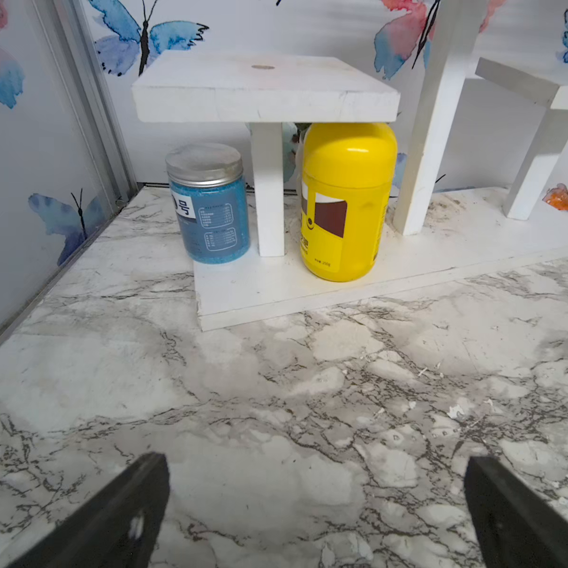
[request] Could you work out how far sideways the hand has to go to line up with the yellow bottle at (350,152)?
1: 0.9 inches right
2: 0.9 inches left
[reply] 1
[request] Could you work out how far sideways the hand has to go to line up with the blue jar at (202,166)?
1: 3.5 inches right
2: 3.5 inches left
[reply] 2
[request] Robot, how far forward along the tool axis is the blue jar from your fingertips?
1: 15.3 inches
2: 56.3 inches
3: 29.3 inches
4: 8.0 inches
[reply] 4
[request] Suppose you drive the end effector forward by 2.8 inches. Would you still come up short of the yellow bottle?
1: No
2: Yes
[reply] 2
